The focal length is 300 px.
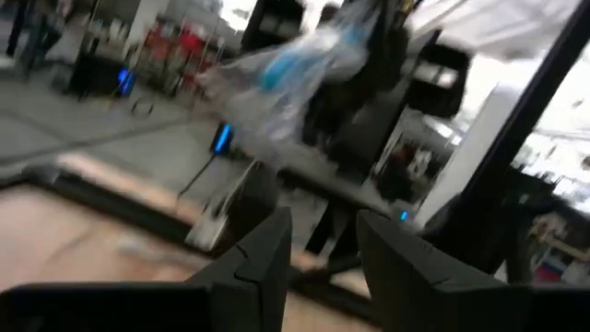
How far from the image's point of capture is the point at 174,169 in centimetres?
300.9

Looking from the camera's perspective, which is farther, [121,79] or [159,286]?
[121,79]

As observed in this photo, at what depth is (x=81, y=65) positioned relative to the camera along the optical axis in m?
3.496

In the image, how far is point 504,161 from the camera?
51.6 centimetres

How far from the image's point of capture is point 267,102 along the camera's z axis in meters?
0.084

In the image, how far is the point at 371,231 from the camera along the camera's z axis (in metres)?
0.089

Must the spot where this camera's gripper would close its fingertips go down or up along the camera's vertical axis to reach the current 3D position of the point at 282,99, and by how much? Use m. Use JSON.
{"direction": "up", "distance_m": 0.039}

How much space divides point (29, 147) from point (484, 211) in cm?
283.6

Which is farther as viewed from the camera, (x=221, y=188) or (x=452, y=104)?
(x=221, y=188)

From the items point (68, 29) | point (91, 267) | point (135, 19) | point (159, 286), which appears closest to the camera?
point (159, 286)

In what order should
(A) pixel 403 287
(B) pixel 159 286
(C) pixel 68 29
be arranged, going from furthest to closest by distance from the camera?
(C) pixel 68 29 → (A) pixel 403 287 → (B) pixel 159 286

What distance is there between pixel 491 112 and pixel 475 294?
12.918 feet

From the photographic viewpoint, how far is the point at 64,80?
11.560ft

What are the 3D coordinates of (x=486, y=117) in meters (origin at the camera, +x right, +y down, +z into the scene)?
(2.108, -0.571, 3.310)

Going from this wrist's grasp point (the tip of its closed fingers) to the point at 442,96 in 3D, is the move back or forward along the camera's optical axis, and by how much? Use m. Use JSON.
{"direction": "forward", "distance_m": 0.133}

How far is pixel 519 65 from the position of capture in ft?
10.438

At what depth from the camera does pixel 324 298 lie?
22.58 inches

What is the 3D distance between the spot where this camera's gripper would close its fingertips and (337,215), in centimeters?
94.4

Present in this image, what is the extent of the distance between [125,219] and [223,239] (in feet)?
0.565

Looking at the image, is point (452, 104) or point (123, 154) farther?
point (123, 154)

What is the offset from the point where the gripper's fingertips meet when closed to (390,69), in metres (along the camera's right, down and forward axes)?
(0.058, -0.092, 0.111)

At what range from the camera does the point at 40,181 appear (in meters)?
0.499

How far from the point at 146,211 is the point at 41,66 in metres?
4.268

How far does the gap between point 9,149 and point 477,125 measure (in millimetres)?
4225

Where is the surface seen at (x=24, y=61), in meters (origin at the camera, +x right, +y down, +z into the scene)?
(-3.084, -1.211, 3.340)

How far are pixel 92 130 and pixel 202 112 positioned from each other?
8.651 ft

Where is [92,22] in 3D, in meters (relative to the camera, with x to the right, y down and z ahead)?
(-2.649, -1.887, 3.816)
